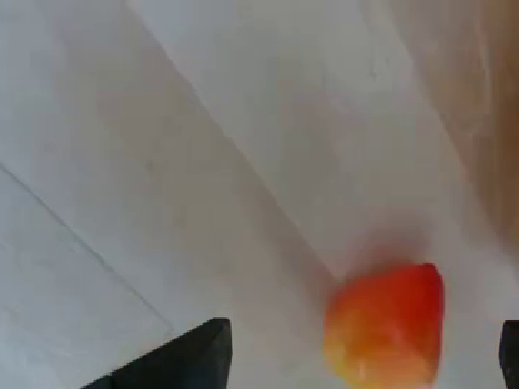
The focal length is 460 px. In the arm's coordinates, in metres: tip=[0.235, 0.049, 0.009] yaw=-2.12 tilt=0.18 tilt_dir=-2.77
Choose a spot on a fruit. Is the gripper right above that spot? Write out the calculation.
Fruit: at (385, 313)
Spot straight below the gripper: (369, 338)
Error right in the image ≈ 0.005 m
Error up in the image ≈ 0.005 m
Image right, in the arm's axes = (cos(yaw), sin(yaw)) = (cos(-2.12), sin(-2.12)) = (-0.522, -0.853)
Image up, in the arm's axes = (-sin(yaw), cos(yaw)) = (0.853, -0.522)
Move = error right × image right + error up × image up = 0.005 × (-0.522, -0.853) + 0.005 × (0.853, -0.522) = (0.002, -0.007) m
Goal = tip + move = (0.235, 0.049) + (0.002, -0.007) = (0.237, 0.042) m
Distance to move = √(0.002² + (-0.007)²) = 0.007 m
Lined up (within 0.02 m)? 0.007 < 0.02, so yes
